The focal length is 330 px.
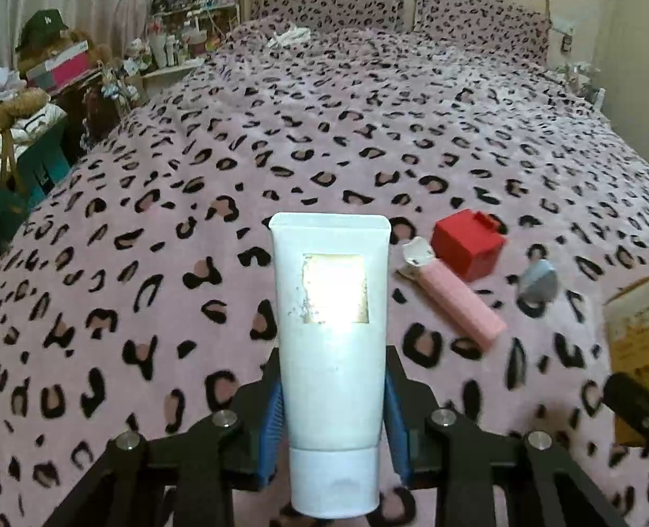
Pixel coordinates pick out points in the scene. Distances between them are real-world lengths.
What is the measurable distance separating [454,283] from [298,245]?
0.17 m

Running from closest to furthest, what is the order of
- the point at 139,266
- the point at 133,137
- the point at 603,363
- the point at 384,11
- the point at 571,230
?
the point at 603,363, the point at 139,266, the point at 571,230, the point at 133,137, the point at 384,11

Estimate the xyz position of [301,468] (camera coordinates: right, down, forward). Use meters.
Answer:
(-0.007, 0.059, 0.081)

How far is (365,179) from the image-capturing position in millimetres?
367

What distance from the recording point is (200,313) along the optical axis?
9.90 inches

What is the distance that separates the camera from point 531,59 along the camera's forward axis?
114.5cm

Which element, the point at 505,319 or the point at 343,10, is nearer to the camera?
the point at 505,319

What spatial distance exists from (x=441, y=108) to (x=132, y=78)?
1.44 m

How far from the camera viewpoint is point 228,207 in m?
0.33

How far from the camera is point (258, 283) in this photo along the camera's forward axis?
0.27 metres

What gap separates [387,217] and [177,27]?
5.528 ft

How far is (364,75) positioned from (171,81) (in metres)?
1.11

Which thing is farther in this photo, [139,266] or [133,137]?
[133,137]

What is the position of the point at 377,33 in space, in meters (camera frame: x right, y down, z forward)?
(0.212, -0.961, 1.101)

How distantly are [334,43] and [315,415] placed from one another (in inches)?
50.48

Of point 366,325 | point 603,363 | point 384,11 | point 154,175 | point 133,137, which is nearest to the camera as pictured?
point 366,325

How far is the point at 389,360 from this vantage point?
10.4 centimetres

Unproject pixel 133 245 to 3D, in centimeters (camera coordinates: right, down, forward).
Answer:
(-19.9, -1.9, 29.9)

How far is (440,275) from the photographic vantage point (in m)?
0.24

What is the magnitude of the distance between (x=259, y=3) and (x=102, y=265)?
1581 mm

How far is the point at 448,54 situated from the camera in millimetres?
947

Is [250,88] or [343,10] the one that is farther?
[343,10]

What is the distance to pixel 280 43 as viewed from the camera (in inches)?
38.72
